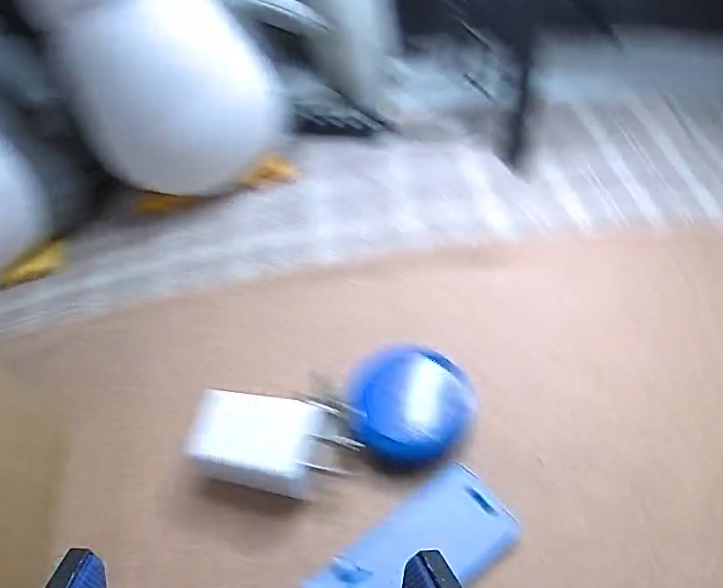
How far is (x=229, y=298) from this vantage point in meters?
0.284

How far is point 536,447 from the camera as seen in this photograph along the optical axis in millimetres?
208

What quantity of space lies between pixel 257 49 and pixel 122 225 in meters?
0.155

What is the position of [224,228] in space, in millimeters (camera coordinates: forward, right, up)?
(327, -82, 42)

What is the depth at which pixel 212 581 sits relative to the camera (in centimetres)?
18.8

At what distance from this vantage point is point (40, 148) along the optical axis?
312mm

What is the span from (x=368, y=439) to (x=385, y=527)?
3.5cm

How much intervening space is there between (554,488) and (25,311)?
33.2cm

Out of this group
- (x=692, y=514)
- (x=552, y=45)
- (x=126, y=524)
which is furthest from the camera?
(x=552, y=45)

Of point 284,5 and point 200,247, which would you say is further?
point 200,247

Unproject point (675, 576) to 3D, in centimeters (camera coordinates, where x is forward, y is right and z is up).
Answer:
(16.5, 12.8, -9.6)

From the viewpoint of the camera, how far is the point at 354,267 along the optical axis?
28.5 cm

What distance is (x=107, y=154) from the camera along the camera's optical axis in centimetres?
31.1

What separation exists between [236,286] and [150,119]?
0.362 ft

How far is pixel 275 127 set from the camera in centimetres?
32.7

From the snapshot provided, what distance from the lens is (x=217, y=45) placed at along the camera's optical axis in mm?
277

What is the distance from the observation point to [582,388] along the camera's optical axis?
22.2 cm

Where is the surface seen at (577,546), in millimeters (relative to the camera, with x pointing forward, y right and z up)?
(179, 86, -89)

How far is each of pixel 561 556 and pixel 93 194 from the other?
37.5 centimetres

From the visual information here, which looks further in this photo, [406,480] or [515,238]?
[515,238]

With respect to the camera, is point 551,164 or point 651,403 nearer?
point 651,403

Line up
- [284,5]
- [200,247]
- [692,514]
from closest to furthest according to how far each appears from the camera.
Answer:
[692,514] → [284,5] → [200,247]

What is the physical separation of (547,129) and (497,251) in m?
0.128
